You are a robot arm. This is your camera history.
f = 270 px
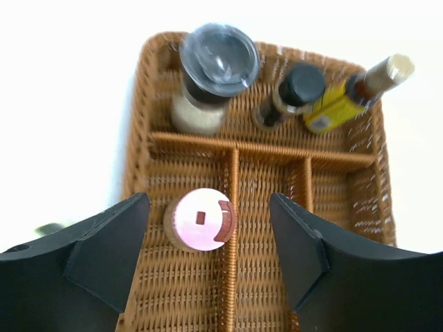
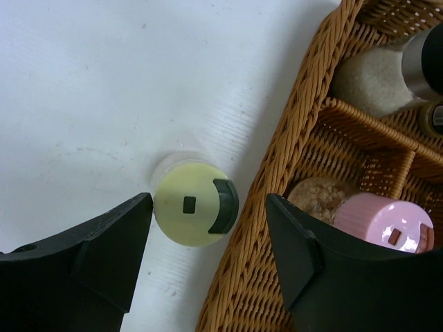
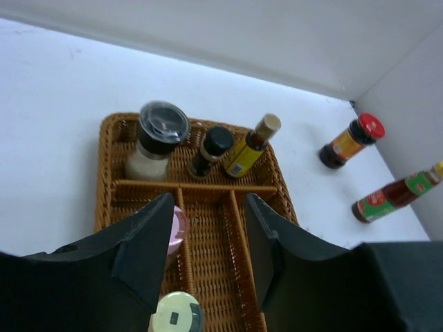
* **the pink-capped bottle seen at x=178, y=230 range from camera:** 28 cm
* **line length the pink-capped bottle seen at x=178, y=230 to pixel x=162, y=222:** 16 cm
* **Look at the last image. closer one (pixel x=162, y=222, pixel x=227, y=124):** Pixel x=162, y=222
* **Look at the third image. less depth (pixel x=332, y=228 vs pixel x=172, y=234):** Pixel x=172, y=234
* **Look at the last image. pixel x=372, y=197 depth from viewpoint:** 55 cm
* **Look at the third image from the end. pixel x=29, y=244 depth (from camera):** 8 cm
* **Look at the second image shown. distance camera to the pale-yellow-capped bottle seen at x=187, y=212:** 15 cm
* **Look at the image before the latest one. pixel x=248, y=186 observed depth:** 26 cm
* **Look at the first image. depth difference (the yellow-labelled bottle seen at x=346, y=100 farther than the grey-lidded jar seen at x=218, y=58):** 6 cm
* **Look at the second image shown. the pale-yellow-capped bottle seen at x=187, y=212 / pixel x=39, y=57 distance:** 20 cm
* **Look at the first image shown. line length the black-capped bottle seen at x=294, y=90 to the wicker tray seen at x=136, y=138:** 16 cm
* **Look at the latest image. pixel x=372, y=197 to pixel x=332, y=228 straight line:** 11 cm
